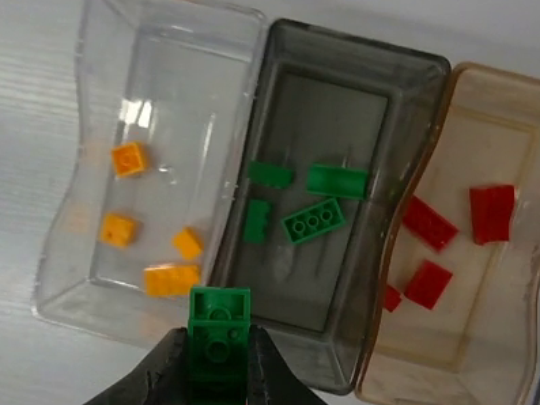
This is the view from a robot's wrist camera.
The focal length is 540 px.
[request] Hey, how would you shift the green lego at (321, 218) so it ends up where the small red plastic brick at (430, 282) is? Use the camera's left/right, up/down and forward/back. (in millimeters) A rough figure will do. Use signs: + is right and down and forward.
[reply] (+62, +35, +5)
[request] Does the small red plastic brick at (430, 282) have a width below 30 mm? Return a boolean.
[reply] true
